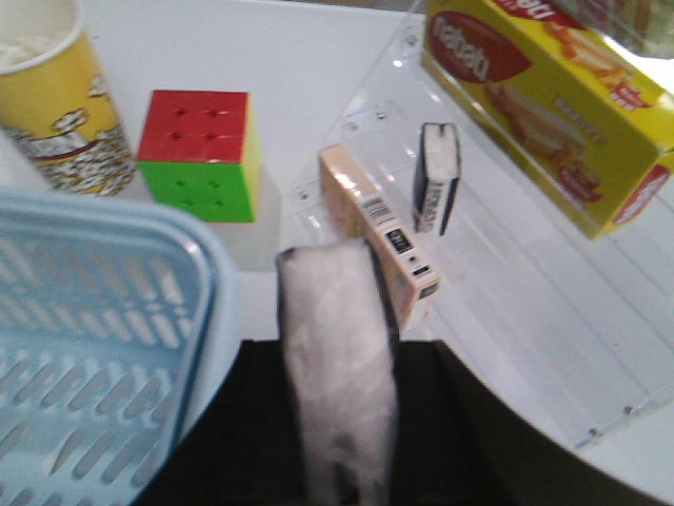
Is the spot at [75, 454] more in the foreground than the spot at [314, 20]?
Yes
From the camera, how far is the spot at [170, 129]? Answer in a sentence.
From the lens, the spot at [170, 129] is about 45 centimetres away.
Find the distance between the spot at [86, 247] and the camera. Answer in a sentence.
From where the picture was taken, the spot at [86, 247] is about 30 centimetres away.
how far away is the spot at [601, 200] from the camera in this shot
Answer in a sentence.
The spot at [601, 200] is at a depth of 31 centimetres.
What's the camera's distance to the spot at [255, 307]? Answer in a sentence.
The image puts the spot at [255, 307] at a depth of 46 centimetres.
Kindly provide the distance between the spot at [354, 452] and the spot at [255, 307]. Answer in a sentence.
The straight-line distance between the spot at [354, 452] and the spot at [255, 307] is 38 centimetres.
How far off is the spot at [354, 452] from whoever took this picture? Answer in a sentence.
In this image, the depth of the spot at [354, 452] is roughly 9 centimetres.
Measure how far the spot at [86, 247] and the spot at [170, 129] are from each other. Answer in a sentence.
Going straight from the spot at [86, 247] to the spot at [170, 129] covers 18 centimetres.
